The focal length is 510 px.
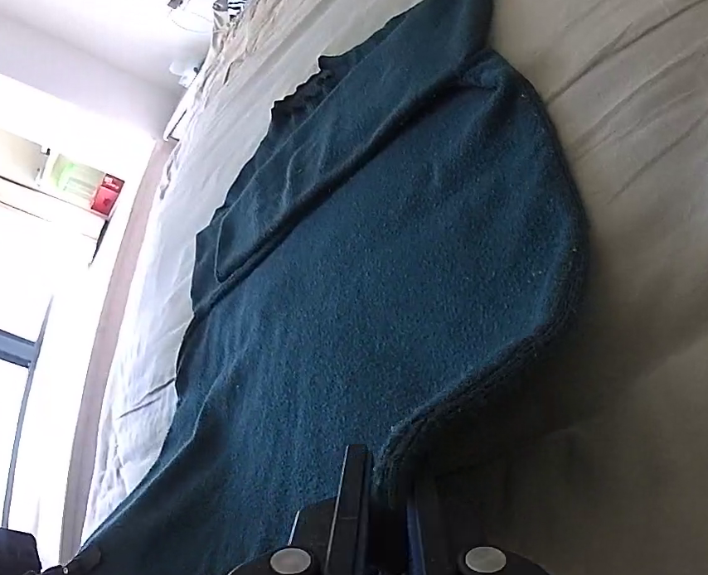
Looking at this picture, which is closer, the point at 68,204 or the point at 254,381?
the point at 254,381

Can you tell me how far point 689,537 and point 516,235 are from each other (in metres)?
0.17

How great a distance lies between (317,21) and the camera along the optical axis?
0.75 metres

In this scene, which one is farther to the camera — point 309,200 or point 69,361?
point 69,361

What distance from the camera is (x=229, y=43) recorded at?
4.716ft

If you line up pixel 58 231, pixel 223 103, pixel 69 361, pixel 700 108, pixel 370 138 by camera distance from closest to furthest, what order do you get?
pixel 700 108 → pixel 370 138 → pixel 223 103 → pixel 69 361 → pixel 58 231

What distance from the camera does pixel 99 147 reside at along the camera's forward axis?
2.39 metres

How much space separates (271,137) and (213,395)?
1.138 ft

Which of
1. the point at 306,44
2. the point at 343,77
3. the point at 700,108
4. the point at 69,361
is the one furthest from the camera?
the point at 69,361

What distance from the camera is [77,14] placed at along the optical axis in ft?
6.81

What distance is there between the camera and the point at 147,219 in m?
2.07

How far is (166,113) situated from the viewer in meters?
2.51

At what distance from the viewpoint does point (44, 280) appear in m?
2.73

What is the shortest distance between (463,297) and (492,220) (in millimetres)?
47

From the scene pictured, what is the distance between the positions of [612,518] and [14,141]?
126.66 inches

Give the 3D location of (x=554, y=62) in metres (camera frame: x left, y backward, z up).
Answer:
(-0.126, -0.288, 0.148)

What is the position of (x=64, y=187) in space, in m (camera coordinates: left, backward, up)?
(1.751, -2.678, 0.623)

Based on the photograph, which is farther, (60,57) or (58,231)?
(58,231)

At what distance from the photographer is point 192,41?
229.4cm

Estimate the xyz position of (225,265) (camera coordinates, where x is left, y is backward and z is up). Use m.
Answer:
(0.150, -0.578, 0.027)

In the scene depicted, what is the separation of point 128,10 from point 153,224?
171.3 cm

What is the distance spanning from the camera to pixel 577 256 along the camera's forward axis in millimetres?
219

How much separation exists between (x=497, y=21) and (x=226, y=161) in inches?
22.05
